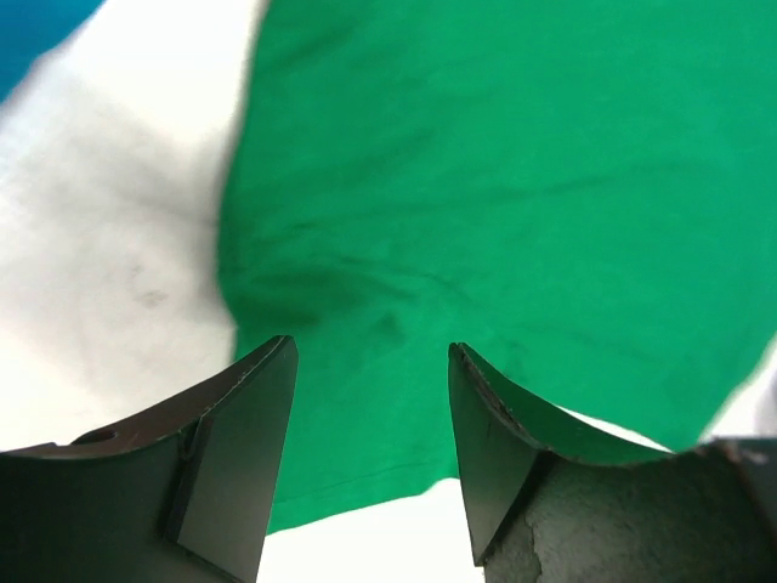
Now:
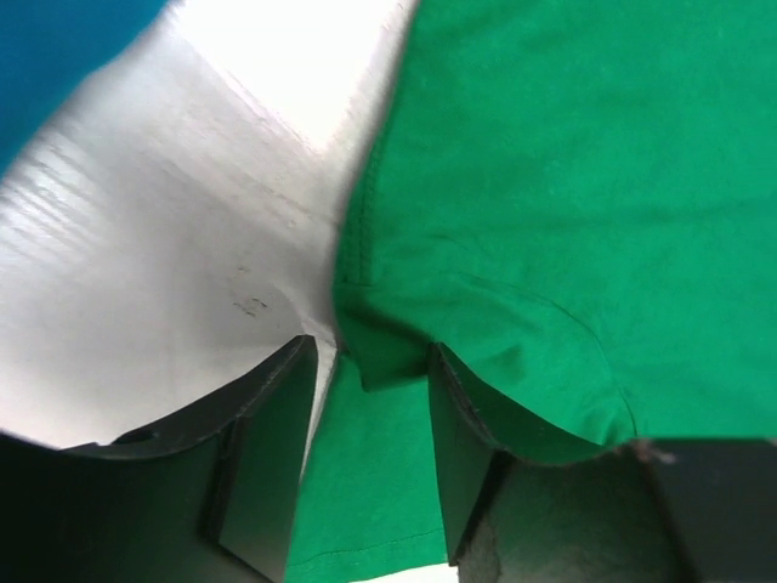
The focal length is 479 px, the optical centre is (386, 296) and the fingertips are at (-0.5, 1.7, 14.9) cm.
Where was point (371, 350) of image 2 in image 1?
[258, 326]
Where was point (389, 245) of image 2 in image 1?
[254, 238]
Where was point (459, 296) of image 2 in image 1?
[330, 275]
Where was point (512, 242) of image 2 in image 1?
[375, 226]
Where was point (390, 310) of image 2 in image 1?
[267, 290]
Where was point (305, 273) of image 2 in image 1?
[191, 267]
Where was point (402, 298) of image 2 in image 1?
[275, 280]
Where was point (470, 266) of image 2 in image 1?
[337, 249]
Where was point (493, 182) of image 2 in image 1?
[343, 178]
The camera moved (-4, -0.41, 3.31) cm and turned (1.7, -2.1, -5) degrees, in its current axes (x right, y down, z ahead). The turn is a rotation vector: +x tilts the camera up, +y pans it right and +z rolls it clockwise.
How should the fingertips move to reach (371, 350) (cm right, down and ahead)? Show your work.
Match in image 1: (258, 326)
Lens distortion: small
With the camera's turn undone = (258, 326) rotated by (-1.7, 2.1, 5) degrees = (274, 330)
Parallax in x = 274 - 371 = -97 px
Pixels from centre = 274 - 386 = -112 px
Depth = (focal length * move right - pixels from centre * move ahead) / parallax = (479 * (-4) - (-112) * 3.31) / (-97) = (-1916 - (-370.72)) / (-97) = -1545.28 / (-97) = 15.9 cm
Right of the camera = (x - centre x) * depth / focal length = (371 - 386) * 15.9 / 479 = -0.5 cm
Down from the camera = (y - centre y) * depth / focal length = (350 - 296) * 15.9 / 479 = 1.8 cm
Offset = (right, down, depth) - fingertips = (-0.5, 1.8, 15.9) - (-0.5, 1.7, 14.9) = (0.0, 0.1, 1.0) cm
Between the fingers? maybe
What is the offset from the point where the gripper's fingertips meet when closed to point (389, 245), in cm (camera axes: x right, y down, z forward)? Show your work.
Match in image 1: (254, 238)
Lens distortion: small
With the camera's turn undone = (254, 238) rotated by (-1.7, 2.1, 5) degrees = (278, 242)
Parallax in x = 278 - 389 = -111 px
Pixels from centre = 278 - 386 = -108 px
Depth = (focal length * move right - pixels from centre * move ahead) / parallax = (479 * (-4) - (-108) * 3.31) / (-111) = (-1916 - (-357.48)) / (-111) = -1558.52 / (-111) = 14.0 cm
Right of the camera = (x - centre x) * depth / focal length = (389 - 386) * 14.0 / 479 = 0.1 cm
Down from the camera = (y - centre y) * depth / focal length = (245 - 296) * 14.0 / 479 = -1.5 cm
Offset = (right, down, depth) - fingertips = (0.1, -1.5, 14.0) - (-0.5, 1.7, 14.9) = (0.6, -3.2, -0.9) cm
Between the fingers? no
